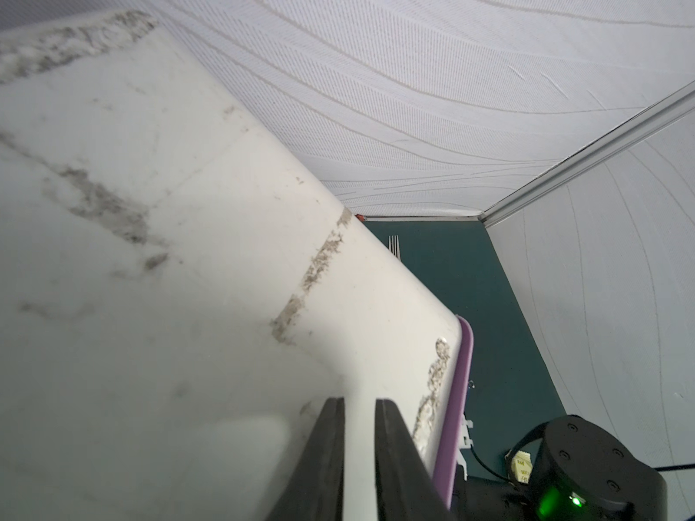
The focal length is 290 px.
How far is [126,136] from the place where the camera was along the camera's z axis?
0.306ft

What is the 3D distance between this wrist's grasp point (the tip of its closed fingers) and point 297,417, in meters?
0.023

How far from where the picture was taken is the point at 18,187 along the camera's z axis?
7.6 centimetres

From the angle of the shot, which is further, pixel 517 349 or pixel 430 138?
pixel 517 349

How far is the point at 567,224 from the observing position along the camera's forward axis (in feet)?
1.767

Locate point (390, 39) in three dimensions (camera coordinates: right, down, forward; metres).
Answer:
(0.033, -0.155, 0.214)

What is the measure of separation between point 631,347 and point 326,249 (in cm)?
63.2

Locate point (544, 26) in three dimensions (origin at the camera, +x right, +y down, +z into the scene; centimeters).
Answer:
(16.5, -18.4, 23.3)

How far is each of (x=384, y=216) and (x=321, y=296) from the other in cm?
37.7

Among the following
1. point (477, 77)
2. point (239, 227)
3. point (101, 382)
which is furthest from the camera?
point (477, 77)

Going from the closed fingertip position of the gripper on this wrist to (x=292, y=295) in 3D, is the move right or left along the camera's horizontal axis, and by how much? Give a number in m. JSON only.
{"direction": "left", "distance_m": 0.023}

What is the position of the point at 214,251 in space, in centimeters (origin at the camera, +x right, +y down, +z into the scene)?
(-4.1, -0.3, 9.4)

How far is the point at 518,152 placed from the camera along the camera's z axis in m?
0.419

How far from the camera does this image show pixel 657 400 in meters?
0.460

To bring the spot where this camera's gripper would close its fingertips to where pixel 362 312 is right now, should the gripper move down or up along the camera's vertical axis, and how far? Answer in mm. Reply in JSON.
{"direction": "up", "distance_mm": 30}

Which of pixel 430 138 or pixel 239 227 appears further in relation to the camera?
pixel 430 138

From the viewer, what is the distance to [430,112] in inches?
11.54

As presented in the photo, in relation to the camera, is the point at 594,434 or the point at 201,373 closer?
the point at 201,373

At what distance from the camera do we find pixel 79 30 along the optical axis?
9.6 centimetres

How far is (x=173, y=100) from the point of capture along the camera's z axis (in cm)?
10.6

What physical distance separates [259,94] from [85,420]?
0.226 m

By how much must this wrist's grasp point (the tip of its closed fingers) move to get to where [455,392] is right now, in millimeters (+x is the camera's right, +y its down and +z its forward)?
(44, 7, 34)

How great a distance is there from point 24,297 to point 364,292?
0.095 metres

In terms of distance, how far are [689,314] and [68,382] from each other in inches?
27.05

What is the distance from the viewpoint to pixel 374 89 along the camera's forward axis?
0.825ft

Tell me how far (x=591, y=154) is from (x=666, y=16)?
252 mm

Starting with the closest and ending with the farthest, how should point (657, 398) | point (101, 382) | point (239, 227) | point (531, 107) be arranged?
point (101, 382) < point (239, 227) < point (531, 107) < point (657, 398)
